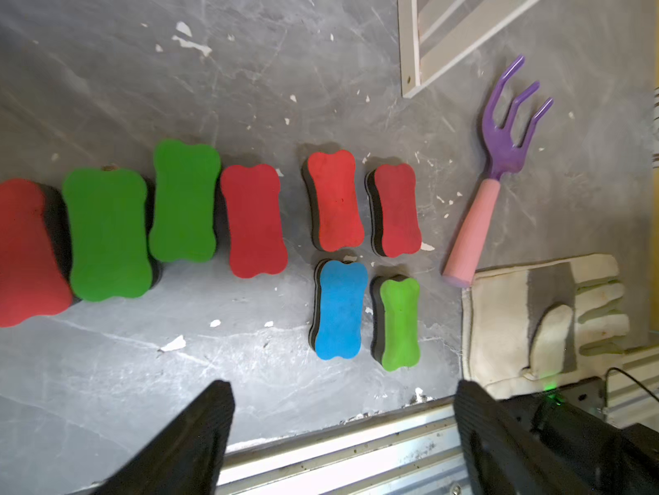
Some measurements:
**Question:** How much distance lies between point 34,393 and the white work glove located at 542,317, point to point, in metres?
**Answer:** Roughly 0.44 meters in a straight line.

**Question:** Compared with the white work glove located at 542,317, is point 342,264 closer to the camera? Answer yes or no.
**Answer:** yes

**Question:** Measure the straight-line distance from point 470,29 to point 652,407. Measure in metres.
**Answer:** Roughly 0.55 meters in a straight line.

**Question:** Check whether the distance from the camera to point 34,393 is below 0.071 meters. Answer yes or no.
**Answer:** no

**Question:** Need depth of point 470,29 from the camera. Measure in metres.
**Answer:** Depth: 0.17 meters.

